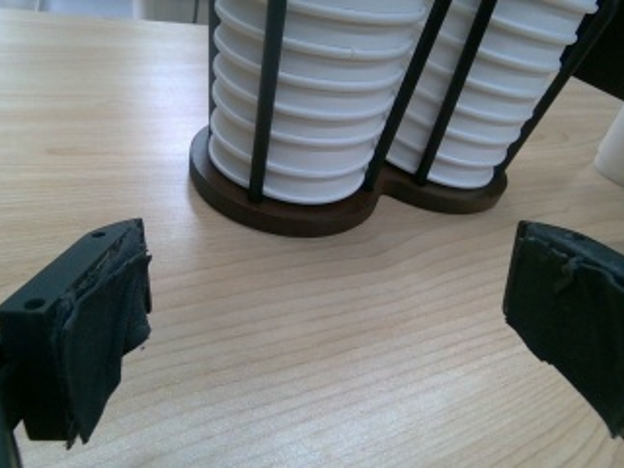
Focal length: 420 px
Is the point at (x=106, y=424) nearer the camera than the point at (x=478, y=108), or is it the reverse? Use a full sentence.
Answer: Between the point at (x=106, y=424) and the point at (x=478, y=108), the one that comes first in depth is the point at (x=106, y=424).
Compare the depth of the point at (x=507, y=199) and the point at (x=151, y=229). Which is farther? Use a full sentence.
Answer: Out of the point at (x=507, y=199) and the point at (x=151, y=229), the one further from the camera is the point at (x=507, y=199).
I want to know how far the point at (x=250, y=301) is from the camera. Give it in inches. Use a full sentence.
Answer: The image puts the point at (x=250, y=301) at a depth of 6.6 in.
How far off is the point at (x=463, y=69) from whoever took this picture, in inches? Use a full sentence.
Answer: The camera sees the point at (x=463, y=69) at a depth of 8.1 in.
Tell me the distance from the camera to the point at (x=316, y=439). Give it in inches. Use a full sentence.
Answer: The point at (x=316, y=439) lies at roughly 5.1 in from the camera.
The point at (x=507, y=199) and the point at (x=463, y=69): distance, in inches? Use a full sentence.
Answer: The segment joining the point at (x=507, y=199) and the point at (x=463, y=69) has a length of 4.3 in.
